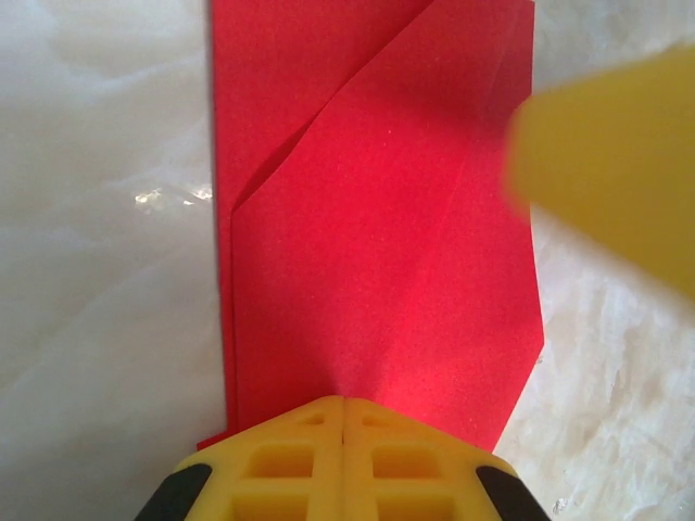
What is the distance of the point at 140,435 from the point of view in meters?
0.072

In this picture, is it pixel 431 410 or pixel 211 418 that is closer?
pixel 211 418

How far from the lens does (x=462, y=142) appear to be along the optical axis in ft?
0.351

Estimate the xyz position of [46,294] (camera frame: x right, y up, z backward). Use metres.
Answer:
(-0.043, -0.004, -0.062)

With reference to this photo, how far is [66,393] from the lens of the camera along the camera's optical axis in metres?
0.065

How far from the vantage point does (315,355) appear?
0.089 m

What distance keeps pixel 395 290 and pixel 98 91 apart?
0.069m

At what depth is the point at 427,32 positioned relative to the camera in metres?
0.095

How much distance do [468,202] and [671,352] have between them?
18.4 centimetres

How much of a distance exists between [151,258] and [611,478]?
0.724ft

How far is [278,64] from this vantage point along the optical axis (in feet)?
0.251

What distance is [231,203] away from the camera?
75mm

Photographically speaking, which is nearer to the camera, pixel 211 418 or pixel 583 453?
pixel 211 418

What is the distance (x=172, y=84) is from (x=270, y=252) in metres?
0.032

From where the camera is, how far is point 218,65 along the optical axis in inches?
2.79

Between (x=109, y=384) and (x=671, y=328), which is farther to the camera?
(x=671, y=328)

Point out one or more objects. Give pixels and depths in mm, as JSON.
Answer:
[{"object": "red paper", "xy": [380, 217], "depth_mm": 94}]

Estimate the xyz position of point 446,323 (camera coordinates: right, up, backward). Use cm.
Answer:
(2.8, -1.6, -11.1)
